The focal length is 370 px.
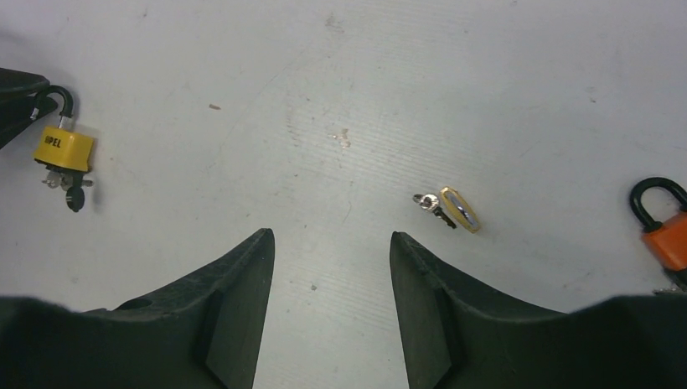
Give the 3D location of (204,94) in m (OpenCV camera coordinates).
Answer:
(-0.129, -0.093, 0.334)

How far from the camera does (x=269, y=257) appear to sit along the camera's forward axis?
138 millimetres

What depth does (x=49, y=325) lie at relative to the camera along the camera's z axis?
3.7 cm

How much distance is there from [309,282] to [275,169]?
0.102 m

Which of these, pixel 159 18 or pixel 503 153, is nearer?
pixel 503 153

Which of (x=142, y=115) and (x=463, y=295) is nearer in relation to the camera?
(x=463, y=295)

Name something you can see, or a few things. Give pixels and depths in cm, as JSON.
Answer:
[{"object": "loose gold-headed key", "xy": [450, 209], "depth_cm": 28.2}, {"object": "orange padlock", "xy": [672, 235], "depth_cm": 23.4}]

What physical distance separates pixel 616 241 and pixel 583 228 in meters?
0.022

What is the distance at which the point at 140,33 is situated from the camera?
35.1cm

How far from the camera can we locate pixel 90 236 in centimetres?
36.2

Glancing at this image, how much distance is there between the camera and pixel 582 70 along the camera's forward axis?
0.263 metres

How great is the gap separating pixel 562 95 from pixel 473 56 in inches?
2.77

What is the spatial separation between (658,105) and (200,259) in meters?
0.380

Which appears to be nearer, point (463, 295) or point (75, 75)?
point (463, 295)

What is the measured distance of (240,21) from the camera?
1.071 feet

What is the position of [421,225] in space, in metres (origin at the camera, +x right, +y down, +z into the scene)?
(0.062, 0.025, 0.288)

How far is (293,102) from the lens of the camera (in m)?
0.314

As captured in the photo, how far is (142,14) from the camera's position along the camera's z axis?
351 millimetres
